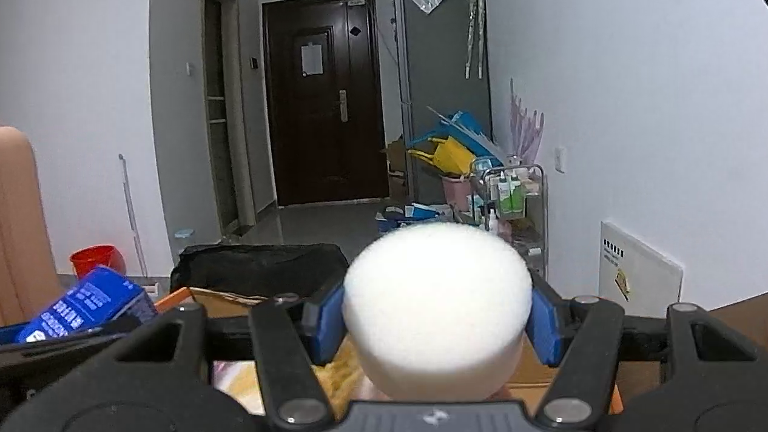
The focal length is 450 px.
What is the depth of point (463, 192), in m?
2.35
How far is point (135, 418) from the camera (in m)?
0.04
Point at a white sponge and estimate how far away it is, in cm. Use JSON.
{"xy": [437, 317], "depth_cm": 10.2}
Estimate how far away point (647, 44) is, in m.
0.93
